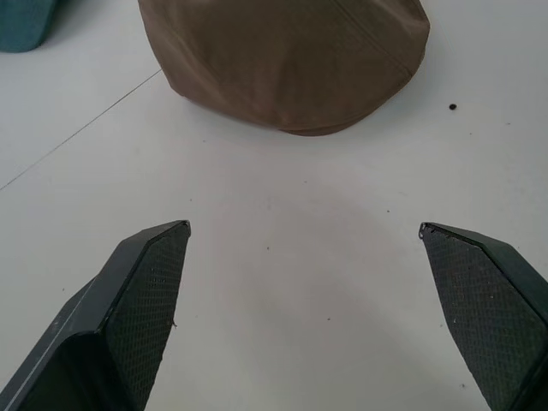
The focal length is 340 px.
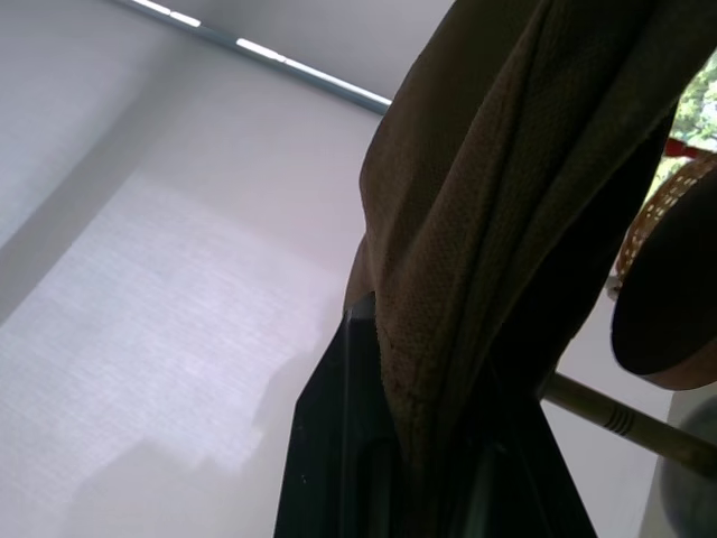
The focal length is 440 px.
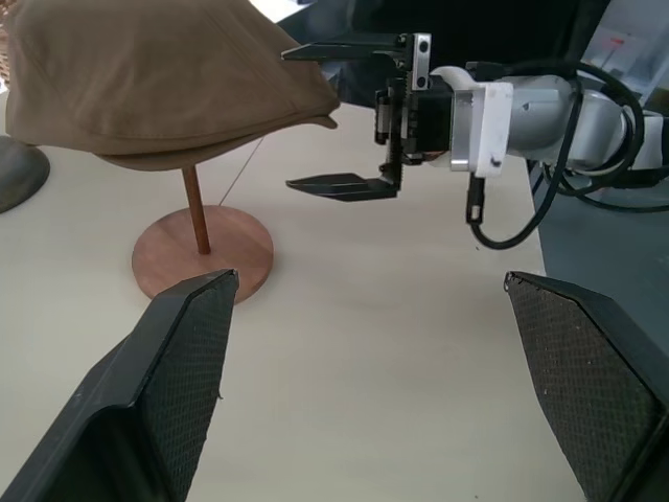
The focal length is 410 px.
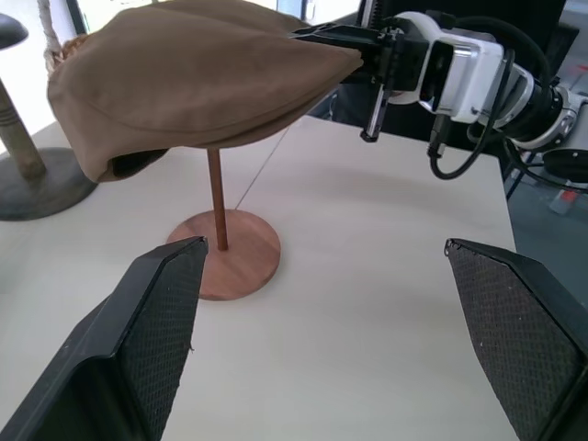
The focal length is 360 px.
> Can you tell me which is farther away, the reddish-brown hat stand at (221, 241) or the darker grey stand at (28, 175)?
The darker grey stand
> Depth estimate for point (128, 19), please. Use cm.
26.1 cm
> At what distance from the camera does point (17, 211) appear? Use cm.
46.2 cm
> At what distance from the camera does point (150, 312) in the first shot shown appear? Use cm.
7.3 cm
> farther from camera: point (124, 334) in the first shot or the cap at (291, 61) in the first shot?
The cap at (291, 61) in the first shot
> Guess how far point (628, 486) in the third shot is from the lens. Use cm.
6.3 cm
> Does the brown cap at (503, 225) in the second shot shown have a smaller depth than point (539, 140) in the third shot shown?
Yes
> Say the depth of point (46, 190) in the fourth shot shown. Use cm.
48.8 cm
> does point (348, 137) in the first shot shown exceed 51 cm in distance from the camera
No
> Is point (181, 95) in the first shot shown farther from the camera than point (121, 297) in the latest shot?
Yes
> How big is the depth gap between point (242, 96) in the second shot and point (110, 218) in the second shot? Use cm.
11.3 cm
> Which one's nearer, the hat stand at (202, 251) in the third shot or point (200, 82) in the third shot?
Point (200, 82) in the third shot
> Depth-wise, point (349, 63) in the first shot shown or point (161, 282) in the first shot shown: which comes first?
Point (161, 282) in the first shot shown
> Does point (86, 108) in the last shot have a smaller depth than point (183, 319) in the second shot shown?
Yes
